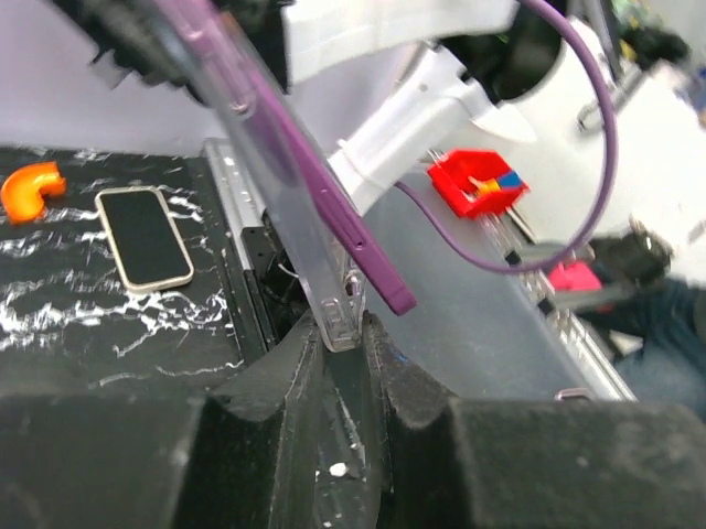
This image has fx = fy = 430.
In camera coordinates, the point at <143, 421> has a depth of 33 mm.
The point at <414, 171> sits 876 mm from the camera.
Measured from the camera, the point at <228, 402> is 71 mm away.
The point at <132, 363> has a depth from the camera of 424 mm.
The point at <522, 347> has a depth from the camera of 675 mm.
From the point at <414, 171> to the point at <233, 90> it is 818 mm.
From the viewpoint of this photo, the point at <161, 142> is 630 mm away.
